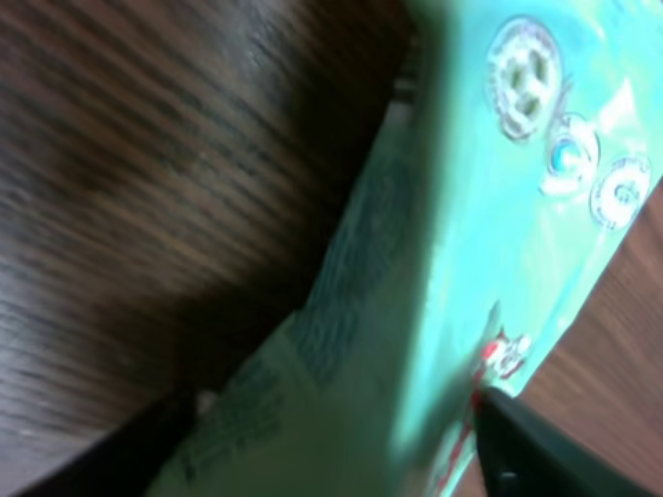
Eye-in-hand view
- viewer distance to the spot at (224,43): 3 inches
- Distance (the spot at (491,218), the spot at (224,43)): 2 inches
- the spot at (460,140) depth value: 3 inches
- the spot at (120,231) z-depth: 3 inches
